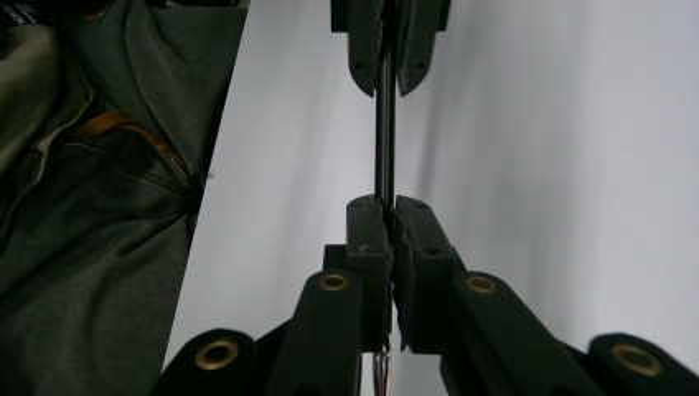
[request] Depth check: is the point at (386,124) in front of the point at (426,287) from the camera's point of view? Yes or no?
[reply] no
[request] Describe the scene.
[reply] A black gripper with brass-coloured rings at its joints reaches over a plain white surface. A thin dark rod runs between its jaws, and more black jaws are visible at the top. On the left lies some crumpled dark fabric with a brown strap-like piece on it.
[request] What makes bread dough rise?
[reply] Yeast
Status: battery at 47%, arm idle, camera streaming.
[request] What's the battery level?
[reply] 47%
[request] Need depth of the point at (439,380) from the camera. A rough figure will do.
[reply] 17cm
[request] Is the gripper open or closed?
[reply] The near gripper's jaws are almost closed, around a thin dark rod.
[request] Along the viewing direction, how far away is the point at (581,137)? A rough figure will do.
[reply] 19cm
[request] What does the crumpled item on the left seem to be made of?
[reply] Fabric
